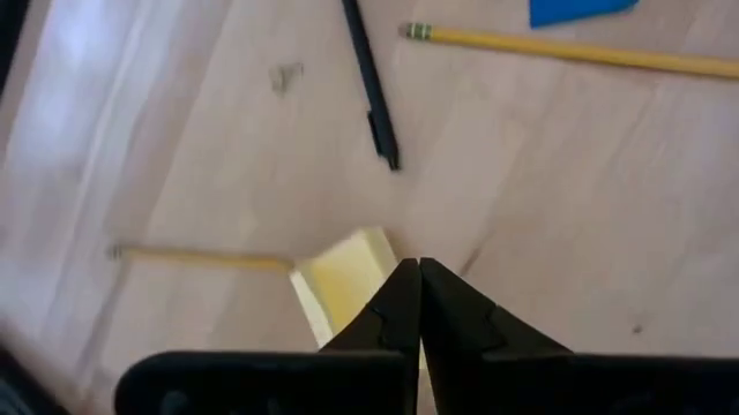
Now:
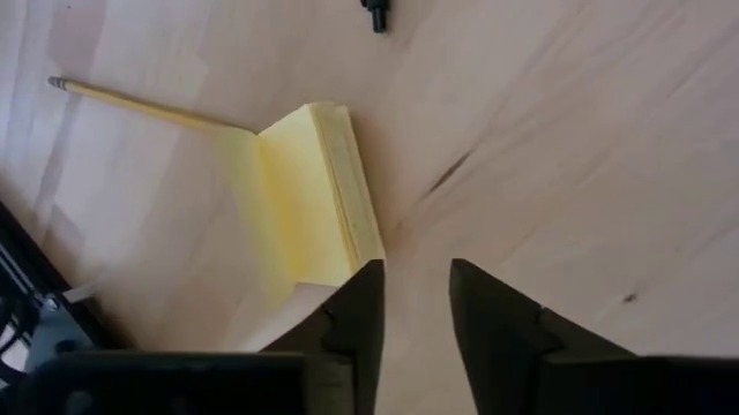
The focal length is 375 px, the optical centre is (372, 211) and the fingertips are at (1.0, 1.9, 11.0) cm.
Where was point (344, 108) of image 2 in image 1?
[380, 229]
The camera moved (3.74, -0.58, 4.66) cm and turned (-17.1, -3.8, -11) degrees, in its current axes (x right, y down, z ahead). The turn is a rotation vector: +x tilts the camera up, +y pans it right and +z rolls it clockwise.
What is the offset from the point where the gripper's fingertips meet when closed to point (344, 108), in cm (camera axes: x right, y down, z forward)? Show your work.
Match in image 1: (380, 229)
Lens distortion: small
With the camera's turn undone = (380, 229) rotated by (17.1, 3.8, 11) degrees = (413, 119)
Parallax in x = 413 - 344 = 69 px
Pixels from centre = 413 - 372 = 41 px
Depth = (focal length * move right - pixels from centre * move ahead) / parallax = (375 * 3.74 - 41 * 4.66) / 69 = (1402.5 - 191.06) / 69 = 1211.44 / 69 = 17.6 cm
Right of the camera = (x - centre x) * depth / focal length = (344 - 372) * 17.6 / 375 = -1.3 cm
Down from the camera = (y - centre y) * depth / focal length = (108 - 211) * 17.6 / 375 = -4.8 cm
Offset = (right, down, depth) - fingertips = (-1.3, -4.8, 17.6) - (1.0, 1.9, 11.0) = (-2.3, -6.7, 6.6) cm
Is that point where the fingertips would close? no
